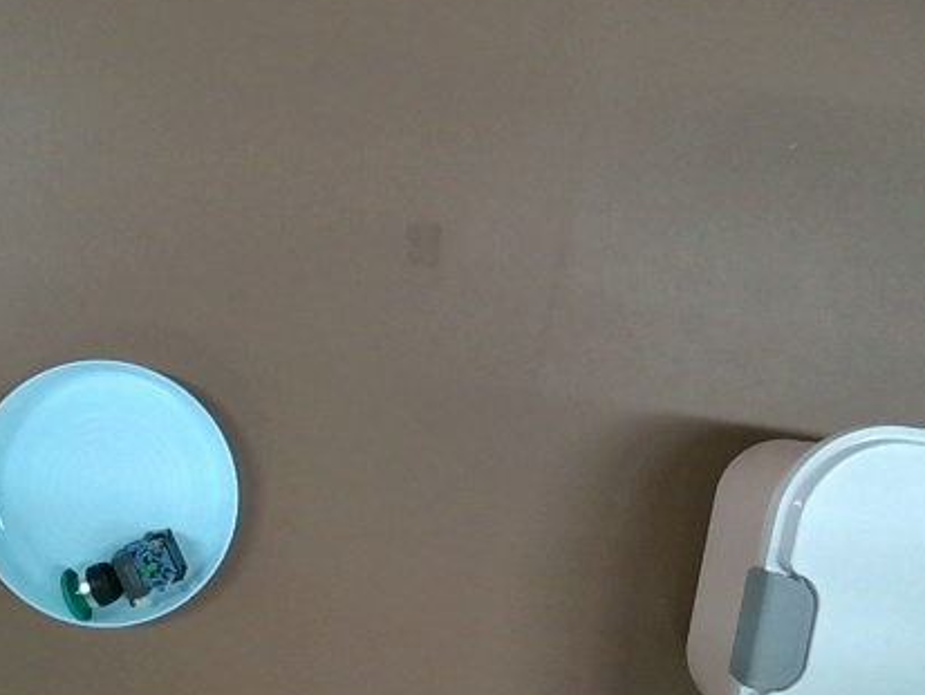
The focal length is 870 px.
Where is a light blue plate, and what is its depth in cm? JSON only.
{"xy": [97, 453], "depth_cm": 61.0}
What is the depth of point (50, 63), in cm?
58.7
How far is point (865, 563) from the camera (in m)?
0.472
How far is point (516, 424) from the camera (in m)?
0.616
